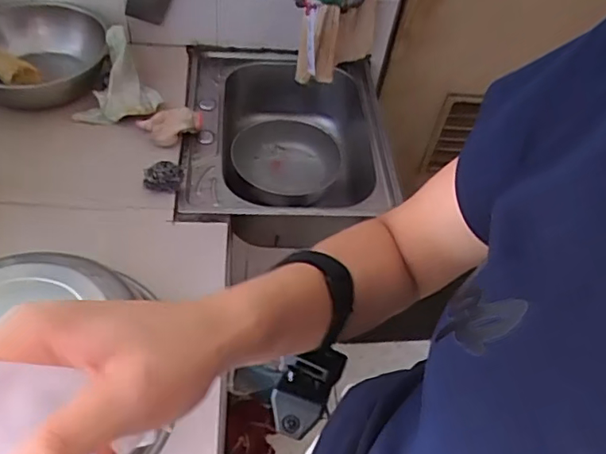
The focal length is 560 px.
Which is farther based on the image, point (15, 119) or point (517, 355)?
point (15, 119)

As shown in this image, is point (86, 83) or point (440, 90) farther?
point (440, 90)

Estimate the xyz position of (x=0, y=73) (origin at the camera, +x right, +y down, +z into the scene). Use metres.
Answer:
(-0.650, -0.330, 1.160)

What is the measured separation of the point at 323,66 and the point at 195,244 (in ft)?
1.439

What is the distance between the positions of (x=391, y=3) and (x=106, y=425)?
1.056 metres

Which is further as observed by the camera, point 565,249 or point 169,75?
point 169,75

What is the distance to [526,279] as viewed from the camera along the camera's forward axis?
240 mm

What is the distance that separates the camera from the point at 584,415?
0.653ft

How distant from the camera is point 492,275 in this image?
25.1cm

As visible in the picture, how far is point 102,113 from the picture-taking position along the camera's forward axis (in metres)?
1.033

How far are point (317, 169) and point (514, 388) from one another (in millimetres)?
1033

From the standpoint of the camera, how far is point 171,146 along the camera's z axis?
1009 mm

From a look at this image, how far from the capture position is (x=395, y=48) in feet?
3.992

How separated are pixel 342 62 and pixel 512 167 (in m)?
0.905

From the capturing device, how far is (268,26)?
1179 mm

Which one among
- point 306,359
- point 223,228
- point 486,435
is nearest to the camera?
point 486,435

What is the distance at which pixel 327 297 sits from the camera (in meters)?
0.339

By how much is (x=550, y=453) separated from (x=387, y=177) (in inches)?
32.89

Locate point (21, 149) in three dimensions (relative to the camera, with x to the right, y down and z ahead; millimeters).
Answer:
(-535, -147, 1030)

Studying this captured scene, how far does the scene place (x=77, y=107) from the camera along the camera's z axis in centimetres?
103.7

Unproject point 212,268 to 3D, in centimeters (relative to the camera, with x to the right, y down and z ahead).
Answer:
(-15.0, 6.9, 91.5)

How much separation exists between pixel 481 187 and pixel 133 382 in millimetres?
230

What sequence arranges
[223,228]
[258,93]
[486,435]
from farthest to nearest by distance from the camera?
[258,93] > [223,228] > [486,435]
